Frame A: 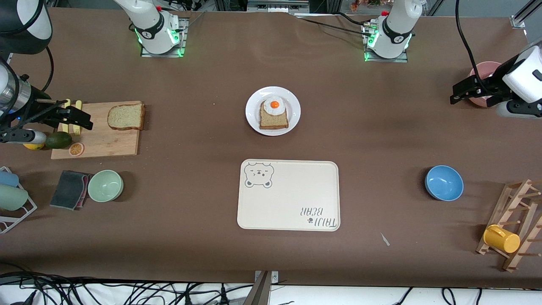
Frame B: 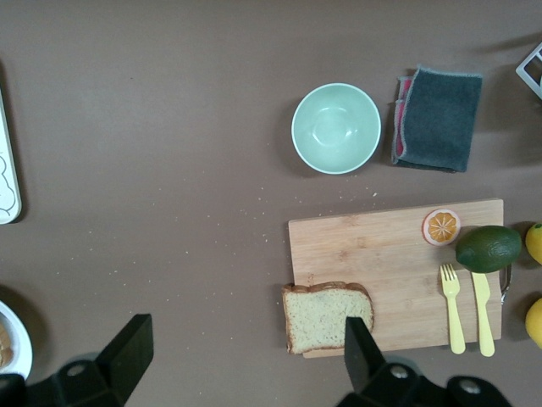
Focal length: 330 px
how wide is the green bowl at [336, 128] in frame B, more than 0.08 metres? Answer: yep
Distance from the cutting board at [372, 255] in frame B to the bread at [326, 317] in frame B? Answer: ~0.123 metres
